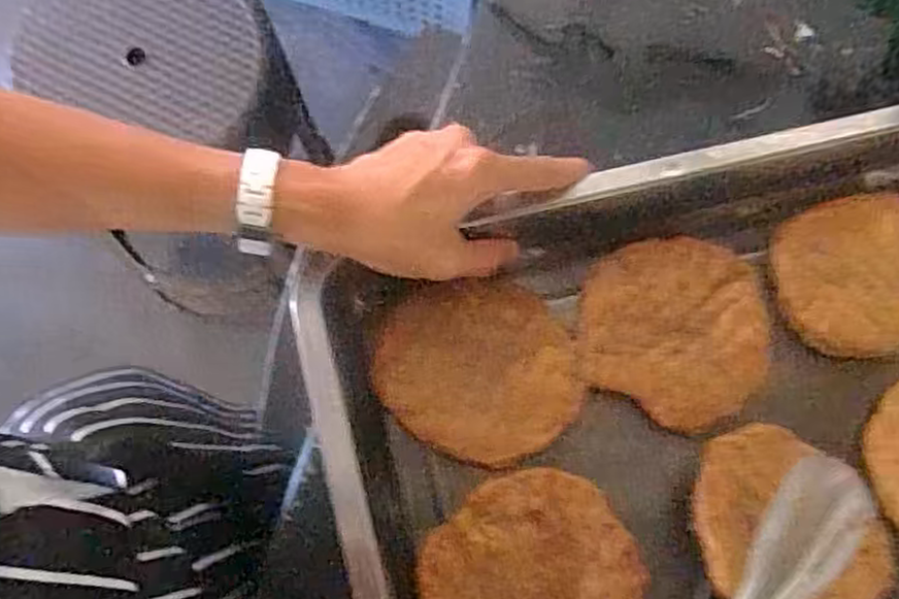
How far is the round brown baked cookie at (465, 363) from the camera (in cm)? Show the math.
Edges: (372, 383), (585, 383)
Physical span ≈ 11.6 cm
Apparent span = 585 − 372 = 213 px
Focal length ≈ 730 px
Depth = focal length × physical span ÷ apparent span = 730 × 11.6 ÷ 213 = 39.8 cm
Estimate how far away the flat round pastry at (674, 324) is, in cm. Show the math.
Edges: (679, 237), (679, 433)
Physical span ≈ 10.8 cm
Apparent span = 433 − 237 = 196 px
Depth = focal length × physical span ÷ apparent span = 730 × 10.8 ÷ 196 = 40.2 cm
